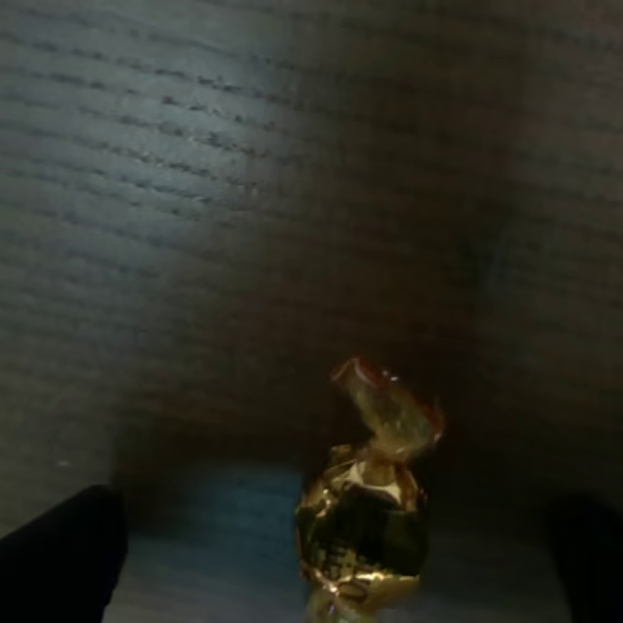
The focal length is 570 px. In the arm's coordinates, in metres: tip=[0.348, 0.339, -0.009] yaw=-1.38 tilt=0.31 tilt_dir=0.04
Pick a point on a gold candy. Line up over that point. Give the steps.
Gold candy: at (364, 509)
Going straight down, the gripper lands at: (352, 484)
Error right in the picture: about 0.002 m
Error up in the picture: about 0.007 m (measured parallel to the ground, though from here the point appears below the landing spot)
Picture right, in the arm's axes = (cos(yaw), sin(yaw)) = (cos(-1.38), sin(-1.38)) = (0.190, -0.982)
Picture up, in the arm's axes = (-sin(yaw), cos(yaw)) = (0.982, 0.190)
Move = error right * picture right + error up * picture up = 0.002 * (0.190, -0.982) + 0.007 * (0.982, 0.190) = (0.007, -0.001) m
Target = tip + move = (0.348, 0.339) + (0.007, -0.001) = (0.355, 0.338) m
Length of the move = sqrt(0.007^2 + (-0.001)^2) = 0.007 m
Lined up to begin with (within 0.02 m)? 0.007 < 0.02, so yes
